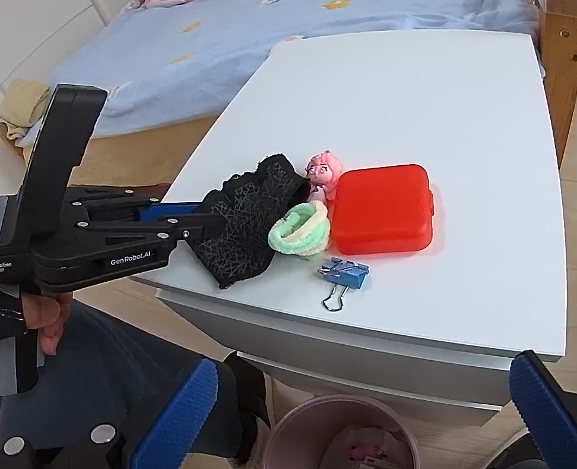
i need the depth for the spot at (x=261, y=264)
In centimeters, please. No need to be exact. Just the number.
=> 25
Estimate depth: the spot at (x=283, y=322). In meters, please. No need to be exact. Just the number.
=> 0.27
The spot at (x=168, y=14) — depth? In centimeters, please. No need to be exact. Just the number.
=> 136
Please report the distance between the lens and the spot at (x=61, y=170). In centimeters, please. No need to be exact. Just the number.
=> 16
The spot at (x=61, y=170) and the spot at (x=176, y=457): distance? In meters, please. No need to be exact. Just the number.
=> 0.15
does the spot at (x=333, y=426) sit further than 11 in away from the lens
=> yes
